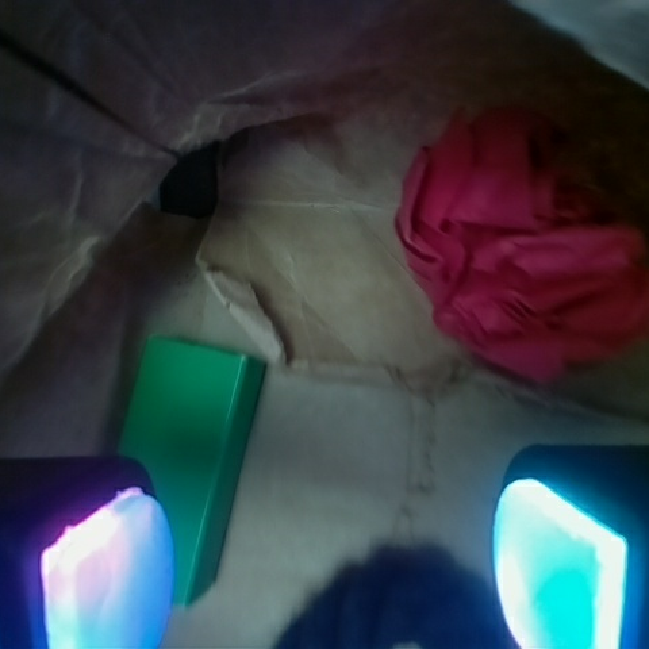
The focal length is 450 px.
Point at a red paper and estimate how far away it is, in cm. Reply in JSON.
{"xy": [523, 258], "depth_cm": 8.8}
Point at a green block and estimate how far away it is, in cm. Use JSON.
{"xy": [194, 448], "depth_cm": 11.0}
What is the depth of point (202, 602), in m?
0.115
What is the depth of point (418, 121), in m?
0.122
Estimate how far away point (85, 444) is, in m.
0.121
